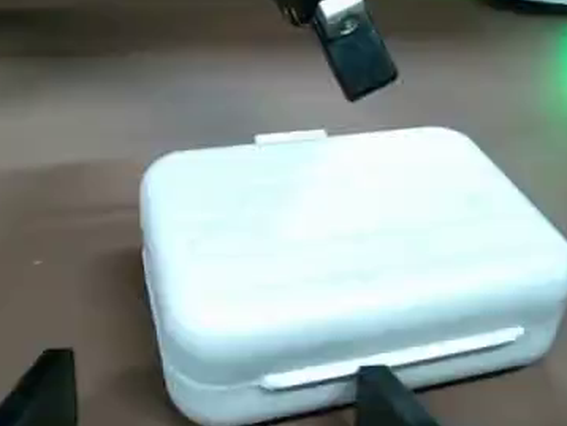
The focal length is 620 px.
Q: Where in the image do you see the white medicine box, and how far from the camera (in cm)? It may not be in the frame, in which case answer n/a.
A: <347, 258>, 15.0 cm
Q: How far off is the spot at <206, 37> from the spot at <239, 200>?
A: 37.3 cm
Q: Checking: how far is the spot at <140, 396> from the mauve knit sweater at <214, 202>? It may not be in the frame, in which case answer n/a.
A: n/a
